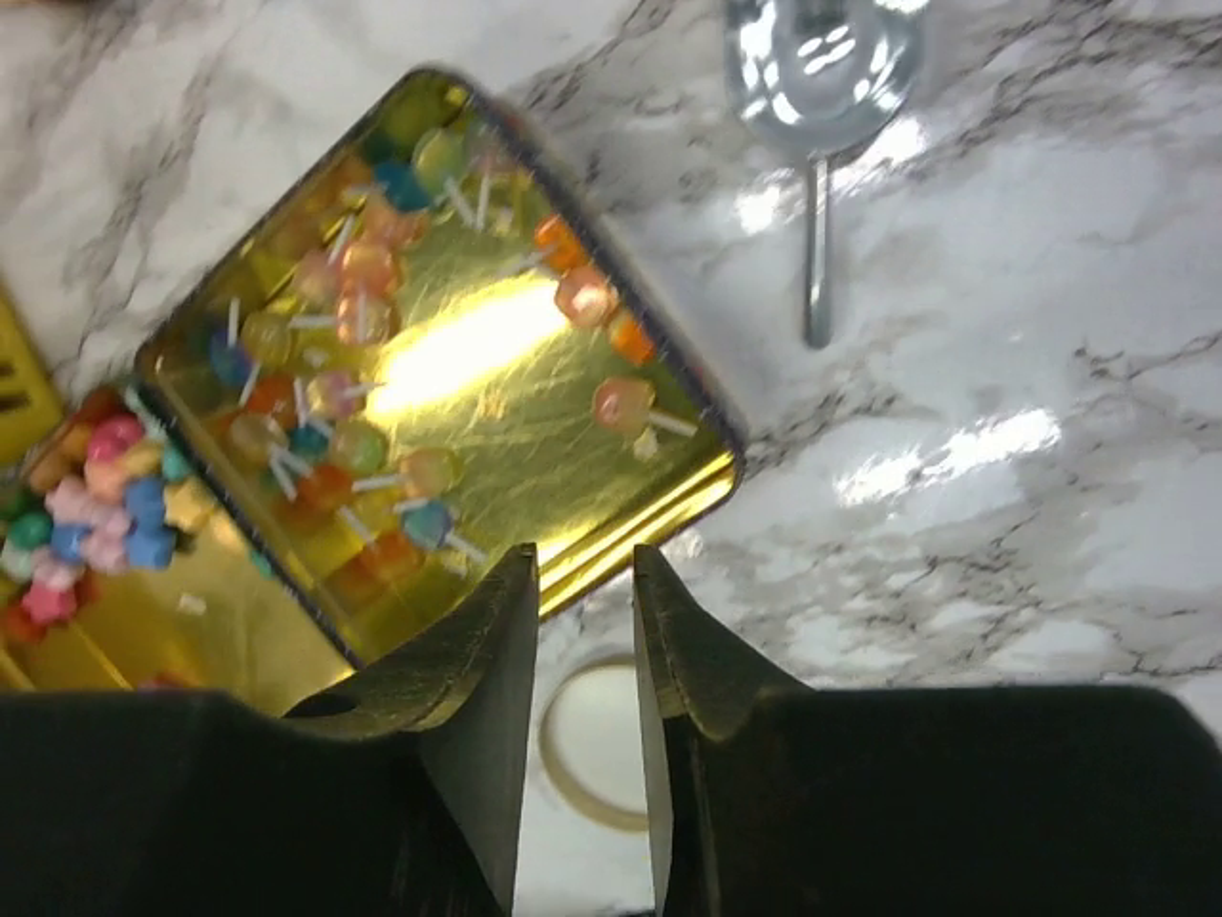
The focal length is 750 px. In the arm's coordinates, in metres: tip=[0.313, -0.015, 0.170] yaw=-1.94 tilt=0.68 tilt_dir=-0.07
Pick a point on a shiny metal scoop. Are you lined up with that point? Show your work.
Shiny metal scoop: at (821, 71)
Spot straight below the gripper: (687, 429)
Offset right in the picture ≈ 0.045 m
Offset up in the picture ≈ 0.126 m
Picture right, in the arm's axes = (cos(yaw), sin(yaw)) = (cos(-1.94), sin(-1.94)) = (-0.361, -0.933)
Picture up, in the arm's axes = (-sin(yaw), cos(yaw)) = (0.933, -0.361)
Move = offset right × picture right + offset up × picture up = 0.045 × (-0.361, -0.933) + 0.126 × (0.933, -0.361) = (0.101, -0.087) m
Goal = tip + move = (0.313, -0.015) + (0.101, -0.087) = (0.414, -0.102) m
Length of the move = √(0.101² + (-0.087)²) = 0.133 m
Lined up (within 0.02 m)? 0.133 ≥ 0.02, so no
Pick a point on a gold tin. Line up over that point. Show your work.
Gold tin: at (485, 373)
Spot straight below the gripper: (687, 429)
Offset right in the picture ≈ -0.083 m
Offset up in the picture ≈ 0.020 m
Picture right, in the arm's axes = (cos(yaw), sin(yaw)) = (cos(-1.94), sin(-1.94)) = (-0.361, -0.933)
Picture up, in the arm's axes = (-sin(yaw), cos(yaw)) = (0.933, -0.361)
Move = offset right × picture right + offset up × picture up = -0.083 × (-0.361, -0.933) + 0.020 × (0.933, -0.361) = (0.049, 0.070) m
Goal = tip + move = (0.313, -0.015) + (0.049, 0.070) = (0.362, 0.055) m
Length of the move = √(0.049² + 0.070²) = 0.085 m
Lined up already (within 0.02 m)? 0.085 ≥ 0.02, so no
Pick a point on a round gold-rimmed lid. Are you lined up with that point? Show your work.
Round gold-rimmed lid: at (592, 717)
Spot straight below the gripper: (687, 429)
Offset right in the picture ≈ -0.042 m
Offset up in the picture ≈ -0.138 m
Picture right, in the arm's axes = (cos(yaw), sin(yaw)) = (cos(-1.94), sin(-1.94)) = (-0.361, -0.933)
Picture up, in the arm's axes = (-sin(yaw), cos(yaw)) = (0.933, -0.361)
Move = offset right × picture right + offset up × picture up = -0.042 × (-0.361, -0.933) + (-0.138) × (0.933, -0.361) = (-0.114, 0.089) m
Goal = tip + move = (0.313, -0.015) + (-0.114, 0.089) = (0.199, 0.074) m
Length of the move = √((-0.114)² + 0.089²) = 0.145 m
Lined up (within 0.02 m)? 0.145 ≥ 0.02, so no
